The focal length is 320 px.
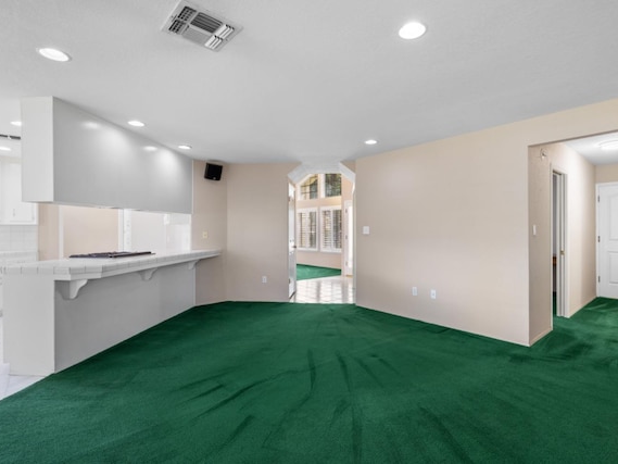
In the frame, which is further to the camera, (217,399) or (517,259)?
(517,259)

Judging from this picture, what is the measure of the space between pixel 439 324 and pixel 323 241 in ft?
22.2

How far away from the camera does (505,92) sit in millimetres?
2757

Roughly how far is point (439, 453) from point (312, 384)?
112 centimetres

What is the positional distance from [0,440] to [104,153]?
2.65 metres

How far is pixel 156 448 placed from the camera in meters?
1.94

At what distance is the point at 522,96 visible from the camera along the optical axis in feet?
9.22

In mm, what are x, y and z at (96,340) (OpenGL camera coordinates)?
(-2247, -1151, -3484)

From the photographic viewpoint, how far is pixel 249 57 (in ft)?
7.39

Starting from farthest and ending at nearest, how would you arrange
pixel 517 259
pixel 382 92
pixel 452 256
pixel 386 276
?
1. pixel 386 276
2. pixel 452 256
3. pixel 517 259
4. pixel 382 92

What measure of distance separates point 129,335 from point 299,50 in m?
3.73

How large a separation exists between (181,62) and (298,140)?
2.11 meters

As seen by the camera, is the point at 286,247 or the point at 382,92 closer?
the point at 382,92

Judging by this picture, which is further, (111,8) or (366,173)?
(366,173)

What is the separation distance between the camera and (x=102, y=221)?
5.55 m

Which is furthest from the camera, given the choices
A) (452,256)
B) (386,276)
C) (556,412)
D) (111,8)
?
(386,276)

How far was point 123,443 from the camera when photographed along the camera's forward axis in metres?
1.99

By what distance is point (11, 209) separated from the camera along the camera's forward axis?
525 cm

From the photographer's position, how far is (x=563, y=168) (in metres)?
4.31

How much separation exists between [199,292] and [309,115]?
3.67 m

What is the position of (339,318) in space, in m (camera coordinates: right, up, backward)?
(0.45, -1.27, -4.64)

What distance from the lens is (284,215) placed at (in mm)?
5767

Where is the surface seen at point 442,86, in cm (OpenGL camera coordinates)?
(113, 123, -264)
